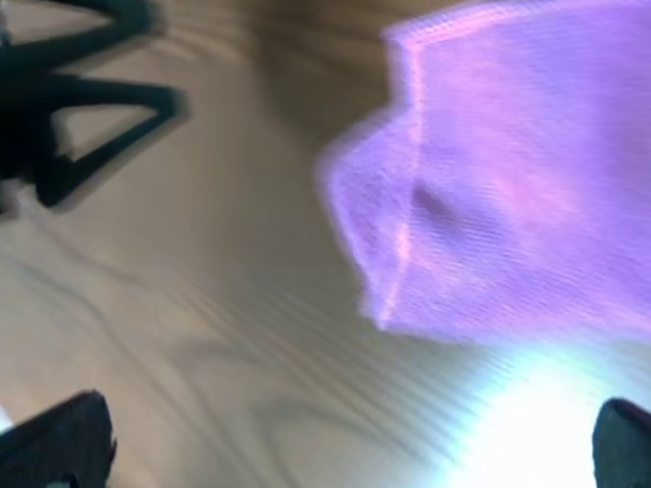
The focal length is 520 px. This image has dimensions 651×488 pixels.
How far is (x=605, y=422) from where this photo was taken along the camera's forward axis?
8.6 cm

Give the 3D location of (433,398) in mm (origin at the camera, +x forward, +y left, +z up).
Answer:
(244, -52, -74)

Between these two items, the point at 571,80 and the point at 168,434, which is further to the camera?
the point at 168,434

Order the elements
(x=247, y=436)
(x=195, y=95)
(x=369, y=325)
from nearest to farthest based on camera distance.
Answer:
(x=369, y=325)
(x=247, y=436)
(x=195, y=95)

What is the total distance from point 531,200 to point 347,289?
0.109m

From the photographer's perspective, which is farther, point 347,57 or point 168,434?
point 168,434

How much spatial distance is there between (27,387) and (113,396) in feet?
0.694

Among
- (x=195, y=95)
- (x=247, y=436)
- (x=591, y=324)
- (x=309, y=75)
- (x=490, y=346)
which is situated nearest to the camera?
(x=591, y=324)

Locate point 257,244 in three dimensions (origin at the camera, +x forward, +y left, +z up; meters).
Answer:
(0.329, 0.043, -0.001)

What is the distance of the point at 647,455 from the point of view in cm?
7.3

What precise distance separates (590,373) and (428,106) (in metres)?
0.138

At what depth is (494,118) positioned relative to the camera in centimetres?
22.2

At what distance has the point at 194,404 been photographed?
1.241ft

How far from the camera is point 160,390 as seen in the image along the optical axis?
40.8cm

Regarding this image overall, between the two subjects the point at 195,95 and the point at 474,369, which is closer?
the point at 474,369

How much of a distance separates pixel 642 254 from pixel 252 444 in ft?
0.840

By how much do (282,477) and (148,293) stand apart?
7.38 inches

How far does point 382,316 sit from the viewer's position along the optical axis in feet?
0.866

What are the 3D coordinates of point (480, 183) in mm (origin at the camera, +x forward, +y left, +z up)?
(227, -70, 27)

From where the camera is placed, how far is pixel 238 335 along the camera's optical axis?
0.342 m

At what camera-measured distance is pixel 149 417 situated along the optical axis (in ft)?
1.377

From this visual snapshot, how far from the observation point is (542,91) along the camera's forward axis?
0.208 meters

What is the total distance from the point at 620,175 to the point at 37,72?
210 millimetres
